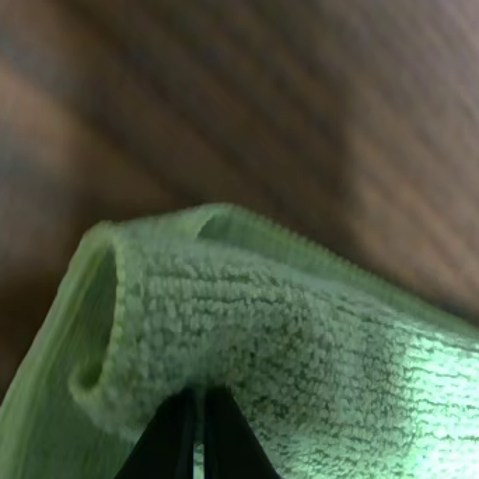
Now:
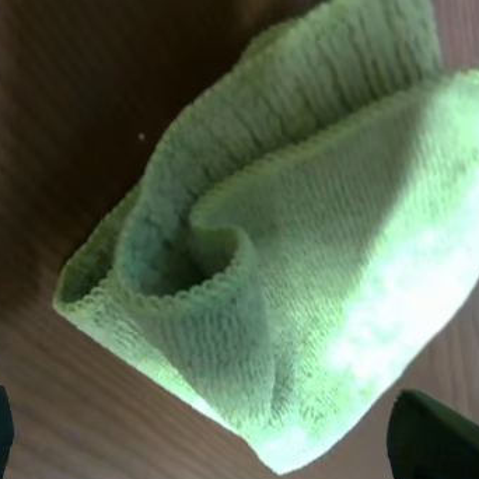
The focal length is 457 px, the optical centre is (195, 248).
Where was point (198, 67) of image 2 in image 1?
out of view
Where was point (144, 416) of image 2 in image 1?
out of view
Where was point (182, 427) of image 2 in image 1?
out of view
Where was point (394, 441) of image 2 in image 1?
on the gripper
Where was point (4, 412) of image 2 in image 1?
on the gripper
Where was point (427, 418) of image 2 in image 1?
on the gripper
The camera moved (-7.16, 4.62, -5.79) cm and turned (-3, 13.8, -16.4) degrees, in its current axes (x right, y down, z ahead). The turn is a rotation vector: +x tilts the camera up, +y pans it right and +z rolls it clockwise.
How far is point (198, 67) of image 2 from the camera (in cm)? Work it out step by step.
In image 1: out of view, so can't triangulate
Depth by eye ≈ 13.1 cm
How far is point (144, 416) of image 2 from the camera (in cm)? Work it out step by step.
In image 1: out of view, so can't triangulate
Depth by eye ≈ 16.4 cm
